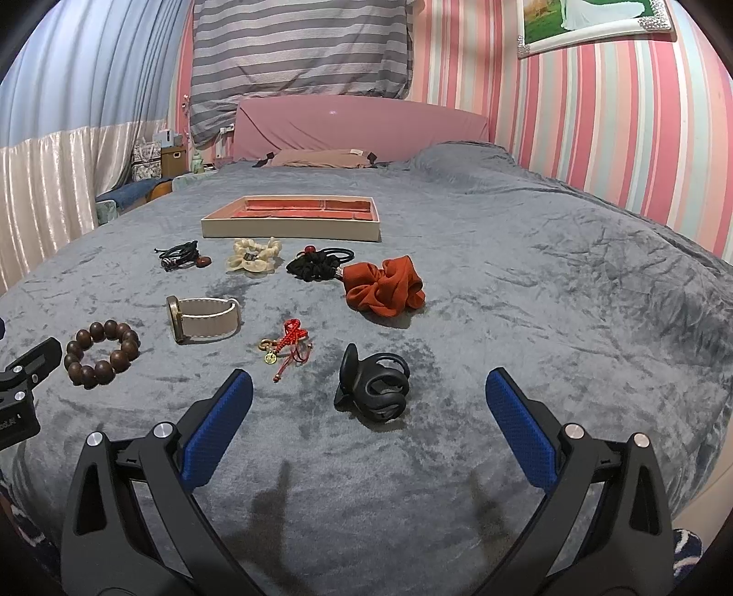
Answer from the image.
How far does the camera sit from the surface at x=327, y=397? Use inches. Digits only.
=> 7.6
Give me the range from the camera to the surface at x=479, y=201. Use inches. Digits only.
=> 31.8
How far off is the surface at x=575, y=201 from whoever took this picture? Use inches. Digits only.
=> 22.1
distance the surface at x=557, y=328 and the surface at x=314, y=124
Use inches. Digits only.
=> 81.6
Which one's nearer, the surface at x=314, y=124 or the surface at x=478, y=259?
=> surface at x=478, y=259
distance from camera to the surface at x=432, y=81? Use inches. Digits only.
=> 68.8
